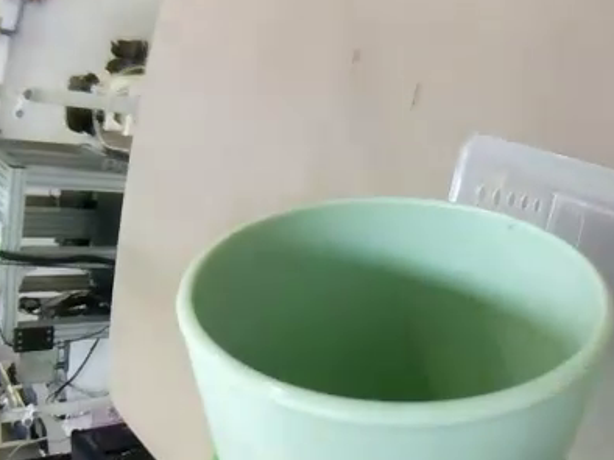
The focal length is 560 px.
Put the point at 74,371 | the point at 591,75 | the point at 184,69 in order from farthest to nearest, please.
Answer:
the point at 74,371 > the point at 184,69 > the point at 591,75

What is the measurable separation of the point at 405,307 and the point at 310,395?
0.075 m

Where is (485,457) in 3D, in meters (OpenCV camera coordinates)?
(0.027, 0.034, 0.077)

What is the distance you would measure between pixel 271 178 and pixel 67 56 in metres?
3.170

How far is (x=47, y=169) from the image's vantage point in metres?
1.675

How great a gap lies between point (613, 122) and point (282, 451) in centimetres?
23.3

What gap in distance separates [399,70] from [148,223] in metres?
0.333

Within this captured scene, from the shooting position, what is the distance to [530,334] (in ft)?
0.411

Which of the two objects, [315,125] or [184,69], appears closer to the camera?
[315,125]

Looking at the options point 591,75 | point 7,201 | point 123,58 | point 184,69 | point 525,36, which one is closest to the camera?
point 591,75

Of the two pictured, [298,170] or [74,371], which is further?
[74,371]

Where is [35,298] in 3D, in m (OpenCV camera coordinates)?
(-1.072, 0.247, 2.032)

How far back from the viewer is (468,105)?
0.988 ft

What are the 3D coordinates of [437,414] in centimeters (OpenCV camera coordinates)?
(1.8, 2.5, 7.4)

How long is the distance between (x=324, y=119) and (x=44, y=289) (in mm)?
2061

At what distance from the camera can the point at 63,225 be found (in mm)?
2181

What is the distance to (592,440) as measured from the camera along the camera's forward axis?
238mm

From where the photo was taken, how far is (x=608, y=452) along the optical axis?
0.757ft

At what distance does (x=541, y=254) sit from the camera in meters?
0.120

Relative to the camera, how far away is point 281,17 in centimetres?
42.3

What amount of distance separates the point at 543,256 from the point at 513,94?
0.617ft

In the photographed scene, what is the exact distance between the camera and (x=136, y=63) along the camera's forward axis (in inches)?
95.15

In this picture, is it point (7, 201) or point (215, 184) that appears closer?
point (215, 184)
